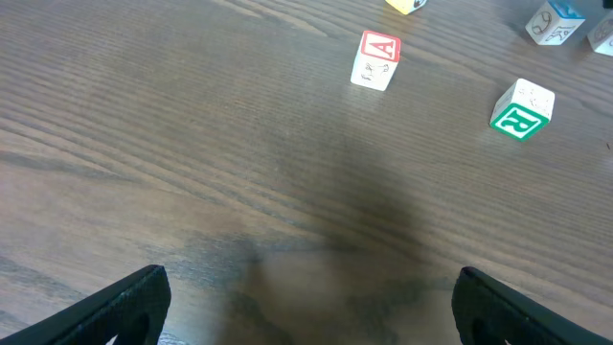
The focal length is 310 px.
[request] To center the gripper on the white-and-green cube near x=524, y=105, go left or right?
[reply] right
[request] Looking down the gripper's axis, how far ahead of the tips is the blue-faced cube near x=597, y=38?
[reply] roughly 28.4 centimetres
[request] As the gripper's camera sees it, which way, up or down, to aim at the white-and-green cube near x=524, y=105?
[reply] up
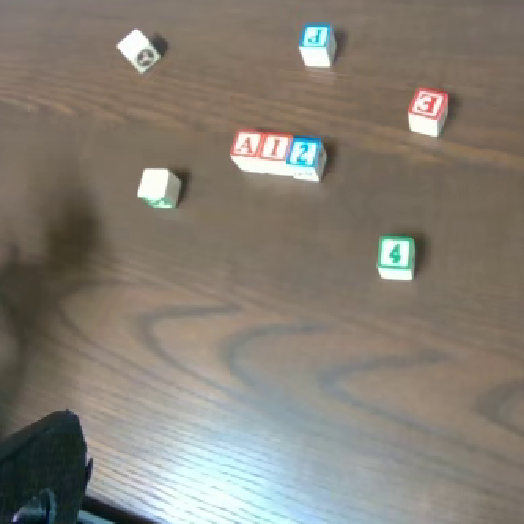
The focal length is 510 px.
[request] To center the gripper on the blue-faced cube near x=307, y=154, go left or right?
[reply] left
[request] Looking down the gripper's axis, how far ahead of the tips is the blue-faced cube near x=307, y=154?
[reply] roughly 41.6 centimetres
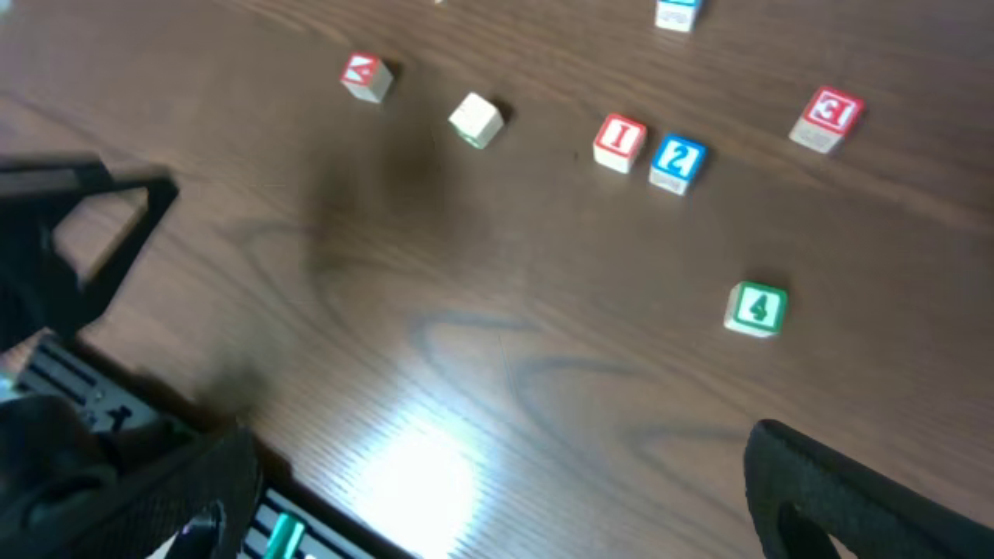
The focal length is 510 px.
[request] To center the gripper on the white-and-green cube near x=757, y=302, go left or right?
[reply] right
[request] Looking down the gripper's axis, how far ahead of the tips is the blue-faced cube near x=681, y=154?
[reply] roughly 30.4 centimetres
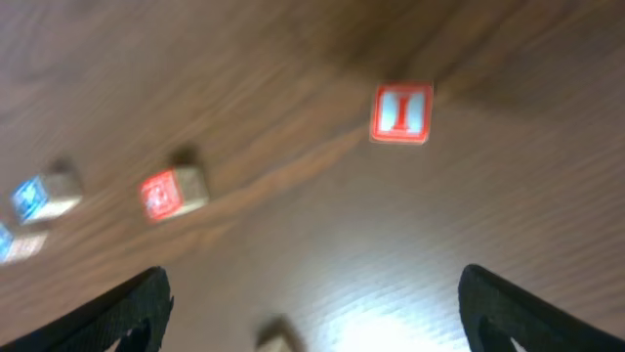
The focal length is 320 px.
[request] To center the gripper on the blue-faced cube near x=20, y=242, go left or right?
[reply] left
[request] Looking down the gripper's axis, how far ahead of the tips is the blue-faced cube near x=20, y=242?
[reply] roughly 17.6 centimetres
